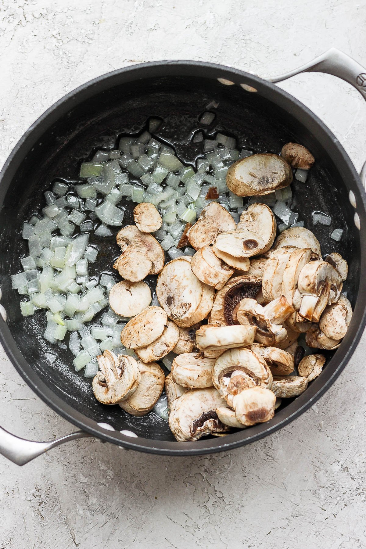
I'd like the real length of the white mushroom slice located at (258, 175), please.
45 mm.
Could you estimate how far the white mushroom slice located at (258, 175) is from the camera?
393 mm.
